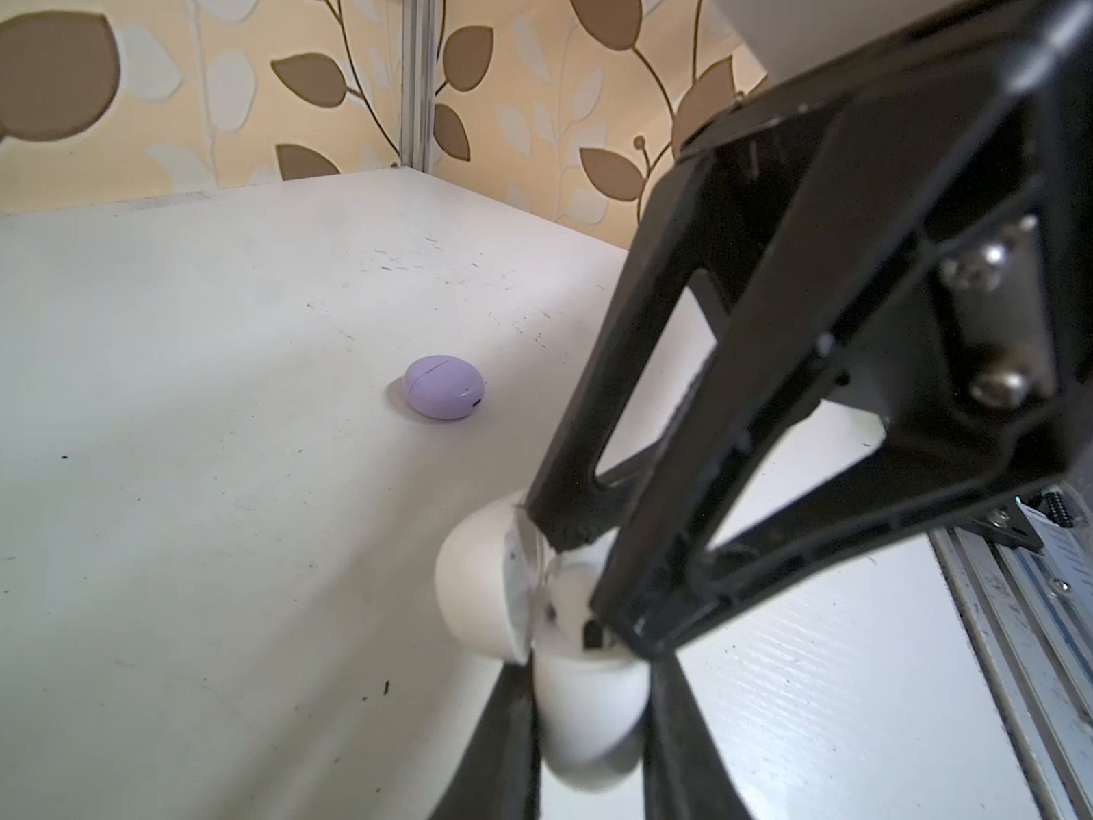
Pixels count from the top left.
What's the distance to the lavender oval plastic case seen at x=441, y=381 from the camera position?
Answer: Roughly 283 millimeters from the viewpoint.
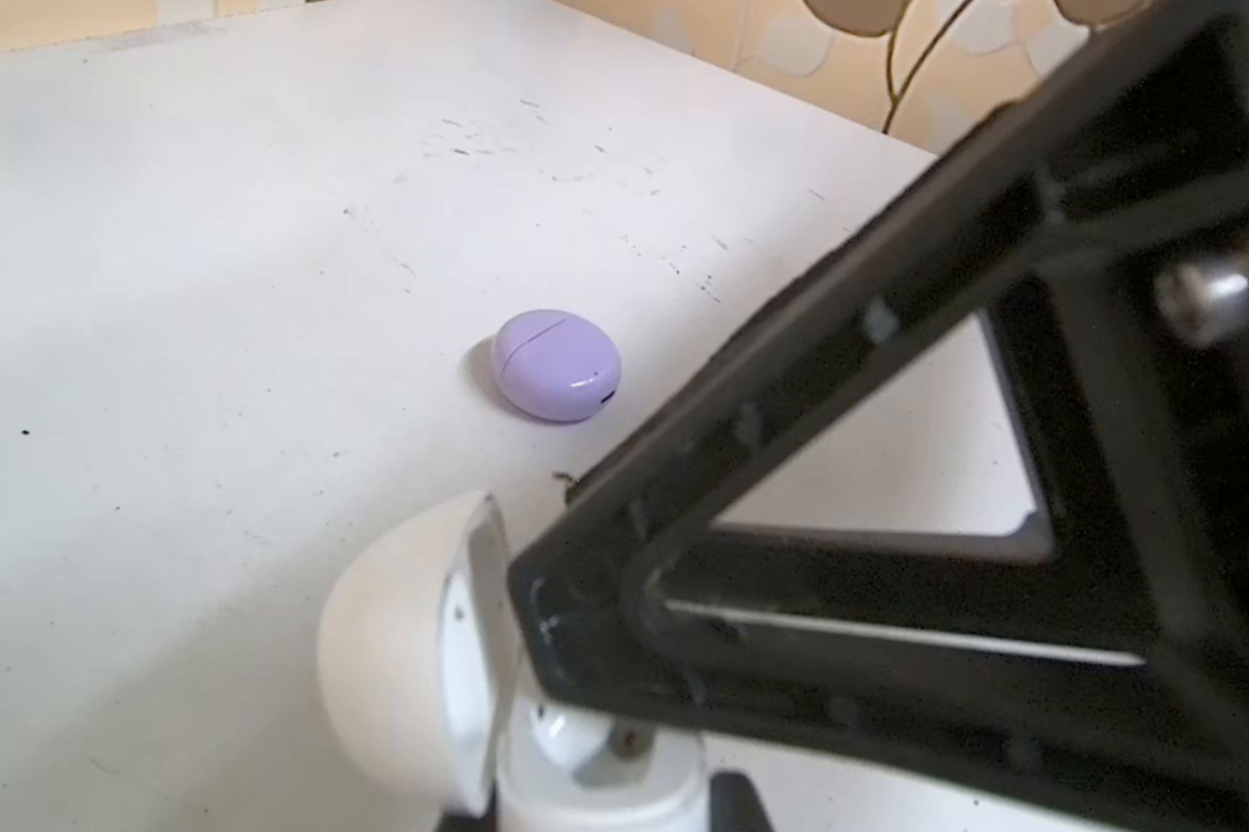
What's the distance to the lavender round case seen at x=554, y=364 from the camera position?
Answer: Roughly 304 millimeters from the viewpoint.
